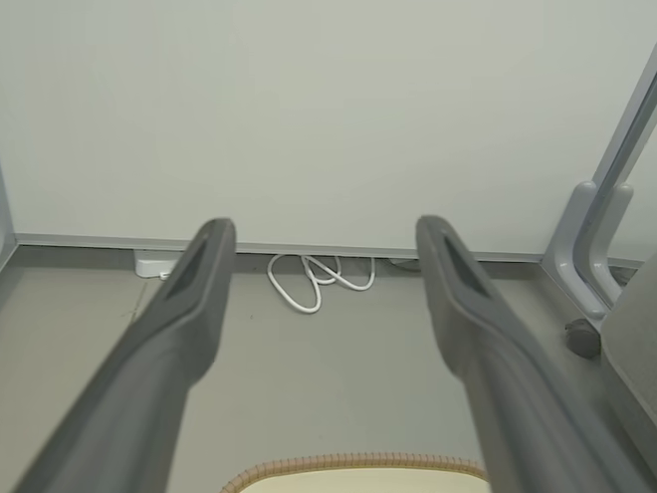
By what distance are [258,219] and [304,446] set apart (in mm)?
349

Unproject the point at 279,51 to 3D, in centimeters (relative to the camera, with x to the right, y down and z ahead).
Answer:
(-6.6, -26.6, 64.3)

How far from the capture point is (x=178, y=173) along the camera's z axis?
2.421ft

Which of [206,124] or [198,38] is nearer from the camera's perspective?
[198,38]

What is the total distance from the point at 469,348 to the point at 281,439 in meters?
0.62

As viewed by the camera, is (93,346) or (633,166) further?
(633,166)

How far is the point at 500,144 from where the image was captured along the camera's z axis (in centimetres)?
77.9

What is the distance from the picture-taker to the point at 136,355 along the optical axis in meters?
0.07

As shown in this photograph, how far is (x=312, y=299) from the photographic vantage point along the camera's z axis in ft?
2.84

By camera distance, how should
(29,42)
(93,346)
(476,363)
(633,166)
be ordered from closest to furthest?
(476,363)
(29,42)
(93,346)
(633,166)

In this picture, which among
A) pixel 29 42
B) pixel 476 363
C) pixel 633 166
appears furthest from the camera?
pixel 633 166

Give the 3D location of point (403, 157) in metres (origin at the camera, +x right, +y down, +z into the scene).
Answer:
(0.121, -0.143, 0.769)

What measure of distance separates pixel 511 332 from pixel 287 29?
24.98 inches

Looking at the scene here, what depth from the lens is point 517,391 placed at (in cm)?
6.6

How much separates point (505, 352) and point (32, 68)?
28.72 inches

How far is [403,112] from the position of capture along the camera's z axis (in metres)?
0.72

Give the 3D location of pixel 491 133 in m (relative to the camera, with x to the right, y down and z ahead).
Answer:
(0.262, -0.181, 0.764)

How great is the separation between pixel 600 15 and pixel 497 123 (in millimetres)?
211

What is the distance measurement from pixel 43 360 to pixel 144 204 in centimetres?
25.6

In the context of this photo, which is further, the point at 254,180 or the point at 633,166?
the point at 633,166

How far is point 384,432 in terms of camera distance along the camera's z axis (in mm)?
680

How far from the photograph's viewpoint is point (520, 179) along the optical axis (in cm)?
82.8

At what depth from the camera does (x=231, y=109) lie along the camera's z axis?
68.6 centimetres
